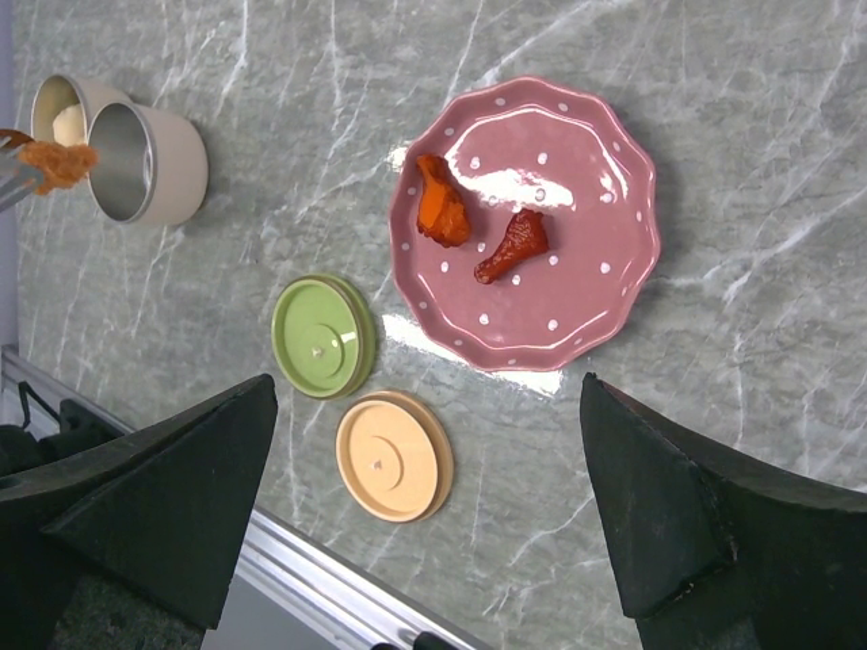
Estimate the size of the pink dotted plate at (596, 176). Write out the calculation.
Physical size ≈ 19.2 cm
Opposite edges: (513, 81), (534, 371)
Size in pixels = sqrt((534 - 513)^2 + (371 - 81)^2) = 291 px
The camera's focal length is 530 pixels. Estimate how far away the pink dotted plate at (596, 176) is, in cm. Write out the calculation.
Distance = focal length * physical size / size in pixels = 530 * 19.2 / 291 = 35.0 cm
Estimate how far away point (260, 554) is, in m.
0.567
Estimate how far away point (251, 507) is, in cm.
13.2
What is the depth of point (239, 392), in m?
0.127
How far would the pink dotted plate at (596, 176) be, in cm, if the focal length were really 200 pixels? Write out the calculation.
Distance = focal length * physical size / size in pixels = 200 * 19.2 / 291 = 13.2 cm
